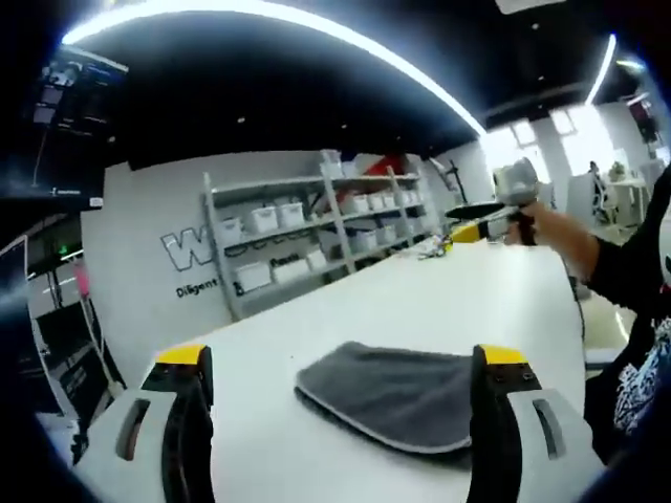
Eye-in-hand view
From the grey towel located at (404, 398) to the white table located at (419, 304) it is 417mm.
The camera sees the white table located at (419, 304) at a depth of 623mm.
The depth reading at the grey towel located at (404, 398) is 238mm.
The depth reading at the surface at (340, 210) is 3396mm.
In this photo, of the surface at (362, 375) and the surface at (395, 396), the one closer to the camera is the surface at (395, 396).
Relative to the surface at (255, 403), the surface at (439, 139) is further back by 4319mm.
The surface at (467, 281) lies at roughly 653mm from the camera.
